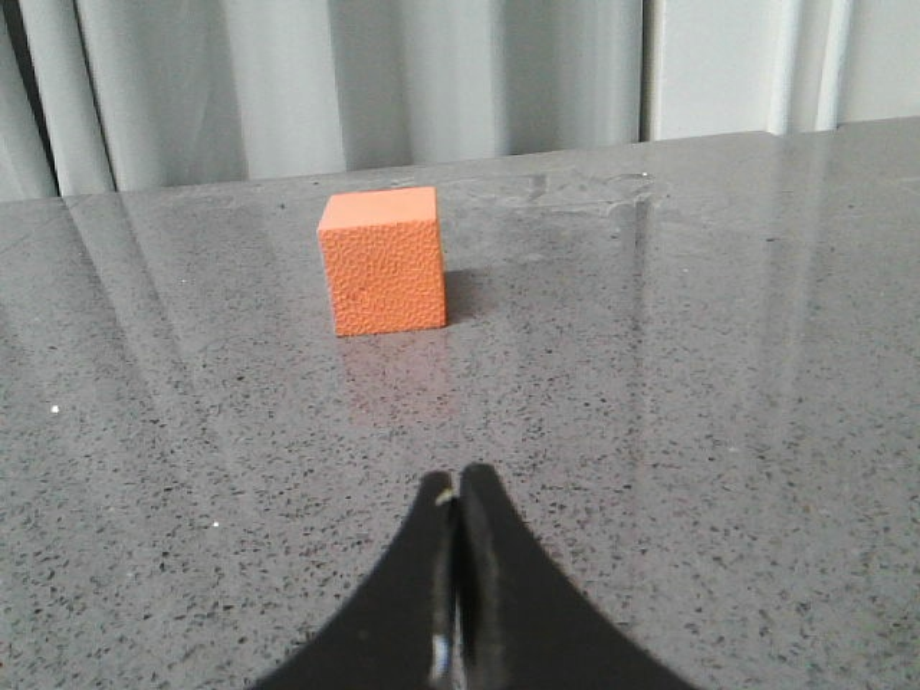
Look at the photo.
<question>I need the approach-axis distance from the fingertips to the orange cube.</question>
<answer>245 millimeters</answer>
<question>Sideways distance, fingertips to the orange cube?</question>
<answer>43 millimeters left</answer>
